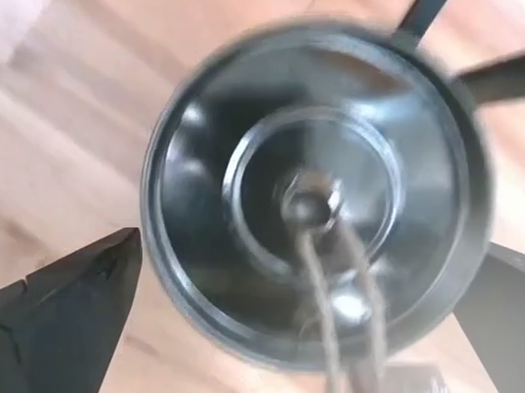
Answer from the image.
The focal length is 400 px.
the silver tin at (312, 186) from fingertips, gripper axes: 3 mm to the right; 19 mm up; 8 mm back
